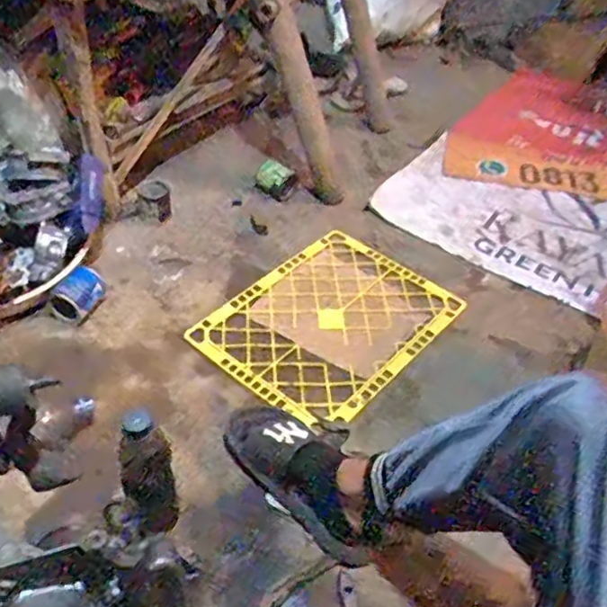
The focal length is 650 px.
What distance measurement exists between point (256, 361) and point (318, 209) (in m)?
0.407

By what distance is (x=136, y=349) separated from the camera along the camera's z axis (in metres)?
0.997

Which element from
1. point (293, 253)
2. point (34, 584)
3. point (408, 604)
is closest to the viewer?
point (34, 584)

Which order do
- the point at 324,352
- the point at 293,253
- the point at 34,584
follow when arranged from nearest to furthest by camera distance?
the point at 34,584
the point at 324,352
the point at 293,253

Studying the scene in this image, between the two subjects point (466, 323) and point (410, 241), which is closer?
point (466, 323)

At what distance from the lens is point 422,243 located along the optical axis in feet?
4.287

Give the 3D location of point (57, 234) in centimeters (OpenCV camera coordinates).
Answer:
(-43.1, -12.1, 113.4)

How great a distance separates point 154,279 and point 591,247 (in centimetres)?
88.2

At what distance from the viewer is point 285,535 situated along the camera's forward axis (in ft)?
2.849

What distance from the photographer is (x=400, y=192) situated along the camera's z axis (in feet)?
4.492

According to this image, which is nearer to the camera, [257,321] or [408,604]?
[408,604]

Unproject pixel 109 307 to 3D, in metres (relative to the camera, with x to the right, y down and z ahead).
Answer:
(-0.349, 0.006, 1.166)

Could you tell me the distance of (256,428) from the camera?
0.905m

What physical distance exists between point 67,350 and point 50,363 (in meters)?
0.035

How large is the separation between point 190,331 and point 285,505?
1.255ft

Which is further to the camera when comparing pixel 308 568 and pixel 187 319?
pixel 187 319

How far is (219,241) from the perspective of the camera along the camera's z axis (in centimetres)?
122.9

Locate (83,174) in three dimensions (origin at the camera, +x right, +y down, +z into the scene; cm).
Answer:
(-39.0, -22.8, 115.0)

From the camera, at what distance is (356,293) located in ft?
3.922

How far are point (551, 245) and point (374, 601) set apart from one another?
32.63 inches

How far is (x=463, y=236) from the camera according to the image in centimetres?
136.6

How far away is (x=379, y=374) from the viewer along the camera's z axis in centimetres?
108.8

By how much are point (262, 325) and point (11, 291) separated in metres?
0.424
